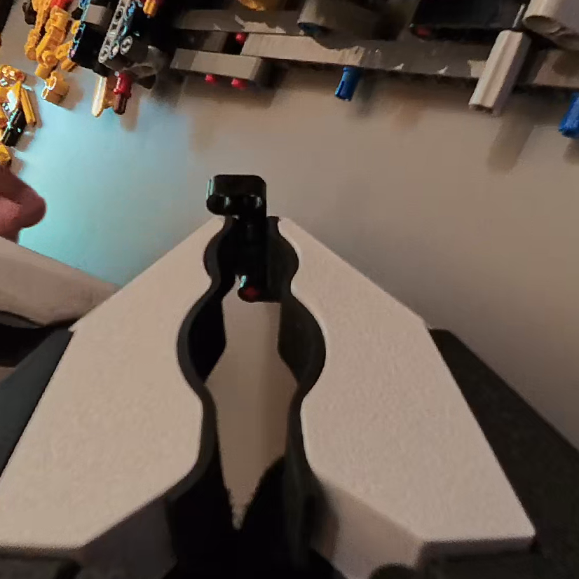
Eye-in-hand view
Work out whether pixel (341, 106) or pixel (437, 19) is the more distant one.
pixel (341, 106)
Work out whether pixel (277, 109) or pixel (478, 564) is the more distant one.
pixel (277, 109)
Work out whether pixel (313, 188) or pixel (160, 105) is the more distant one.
pixel (160, 105)
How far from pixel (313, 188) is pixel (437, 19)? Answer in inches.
approximately 2.3 inches
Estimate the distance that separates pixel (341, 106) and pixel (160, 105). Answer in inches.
approximately 3.9 inches
